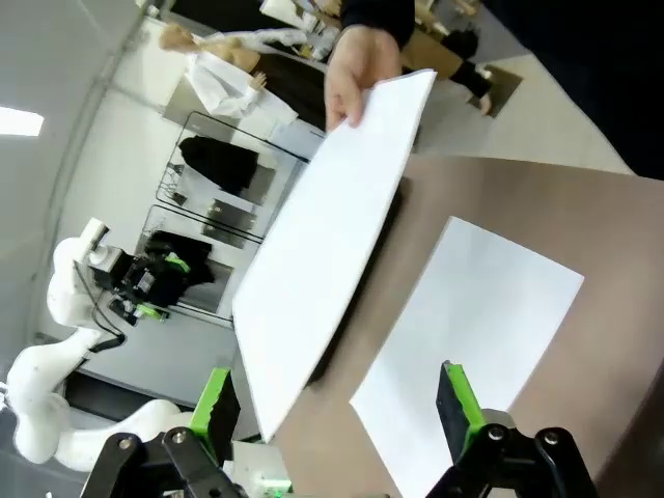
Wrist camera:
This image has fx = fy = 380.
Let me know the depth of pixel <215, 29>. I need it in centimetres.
289.1 centimetres.
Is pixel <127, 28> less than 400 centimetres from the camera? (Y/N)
Y.
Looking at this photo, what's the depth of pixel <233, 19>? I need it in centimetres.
288.0 centimetres.
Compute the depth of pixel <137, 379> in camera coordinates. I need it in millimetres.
3783 millimetres.
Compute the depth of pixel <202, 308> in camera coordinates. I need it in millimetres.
3698 millimetres.
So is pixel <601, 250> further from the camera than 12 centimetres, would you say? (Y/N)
Y.
